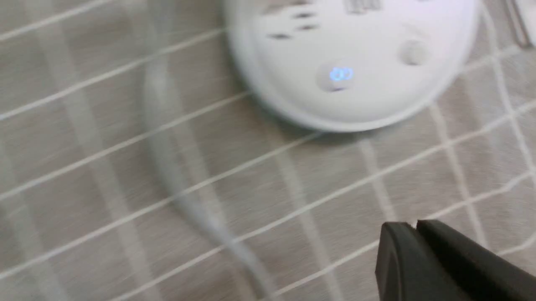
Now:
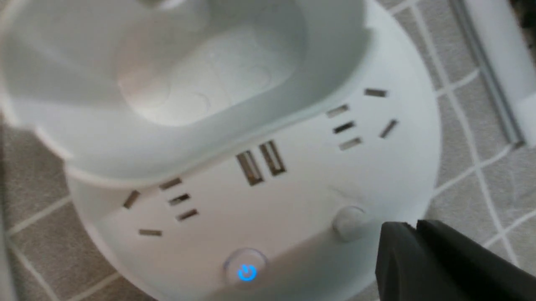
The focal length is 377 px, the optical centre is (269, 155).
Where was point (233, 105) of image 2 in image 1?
out of view
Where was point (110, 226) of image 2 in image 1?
[253, 27]
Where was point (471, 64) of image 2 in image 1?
out of view
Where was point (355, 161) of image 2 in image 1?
[418, 9]
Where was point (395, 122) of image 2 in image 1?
out of view
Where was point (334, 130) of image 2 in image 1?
out of view
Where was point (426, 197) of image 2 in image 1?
[464, 46]
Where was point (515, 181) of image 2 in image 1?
[522, 73]
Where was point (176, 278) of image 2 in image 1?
[289, 74]
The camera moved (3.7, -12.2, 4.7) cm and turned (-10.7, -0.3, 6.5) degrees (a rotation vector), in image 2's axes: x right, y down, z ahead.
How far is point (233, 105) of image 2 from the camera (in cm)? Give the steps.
Same point in image 1: out of view, so can't triangulate
Depth ~ 12.6 cm
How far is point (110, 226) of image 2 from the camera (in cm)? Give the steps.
Same point in image 1: (253, 27)
Lens distortion: small
Without the rotation = (253, 27) rotated by (10.7, 0.3, -6.5) degrees = (234, -55)
Shift in y = -55 - 226 = -281 px
Pixels from centre = -55 - 155 = -210 px
Depth = (focal length * move down - pixels from centre * move ahead) / shift = (377 * (-12.2) - (-210) * 4.7) / (-281) = (-4599.4 - (-987)) / (-281) = -3612.4 / (-281) = 12.9 cm
